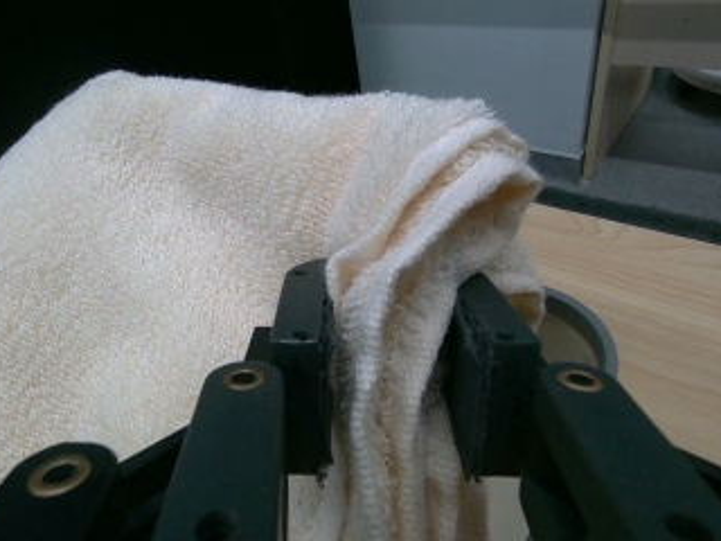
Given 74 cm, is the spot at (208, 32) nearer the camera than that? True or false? false
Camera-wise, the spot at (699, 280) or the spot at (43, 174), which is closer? Should be the spot at (43, 174).
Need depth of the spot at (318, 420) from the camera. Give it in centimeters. Roughly 7.5 cm from the viewpoint.
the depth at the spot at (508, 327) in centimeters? Estimated at 7.5 cm.
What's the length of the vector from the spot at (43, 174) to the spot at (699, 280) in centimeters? About 36.1 cm apart.
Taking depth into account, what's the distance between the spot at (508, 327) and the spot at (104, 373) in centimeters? It comes to 7.5 cm.
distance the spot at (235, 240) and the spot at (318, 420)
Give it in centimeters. About 4.3 cm.
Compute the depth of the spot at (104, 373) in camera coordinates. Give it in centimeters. Around 9.3 cm.
